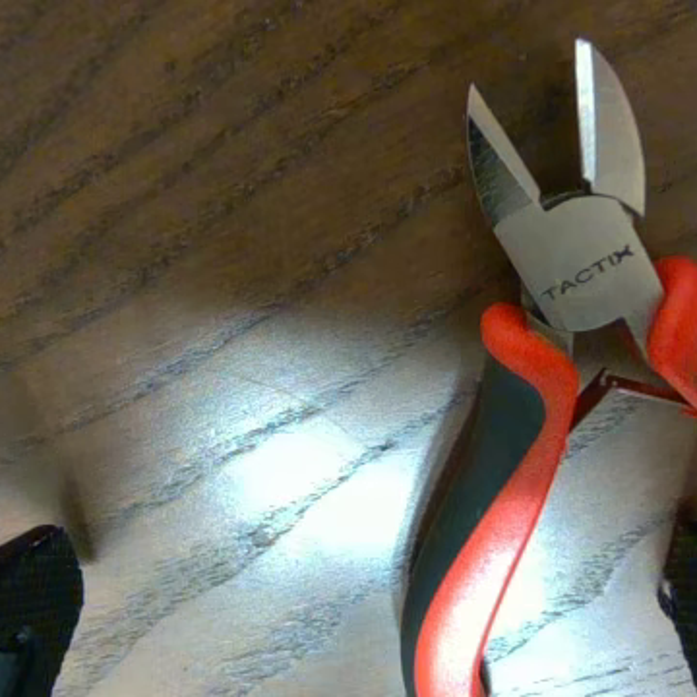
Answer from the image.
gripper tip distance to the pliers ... 6 centimetres.
